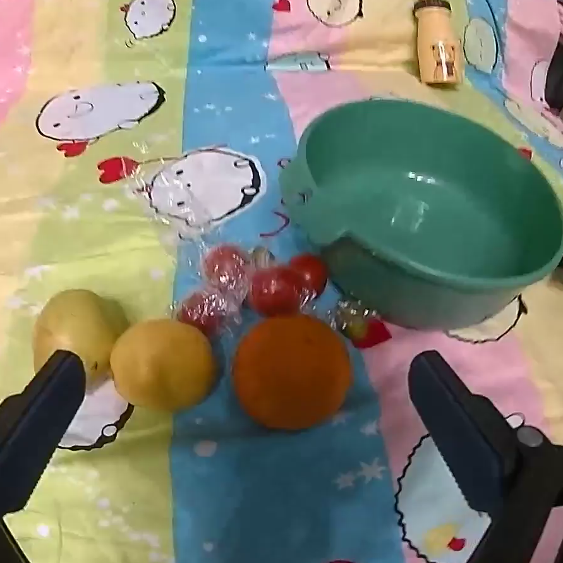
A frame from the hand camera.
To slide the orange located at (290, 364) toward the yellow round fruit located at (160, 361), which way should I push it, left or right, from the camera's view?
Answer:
left
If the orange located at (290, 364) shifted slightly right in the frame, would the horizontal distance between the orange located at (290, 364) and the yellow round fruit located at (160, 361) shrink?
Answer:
no
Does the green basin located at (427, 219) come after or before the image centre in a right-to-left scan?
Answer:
before
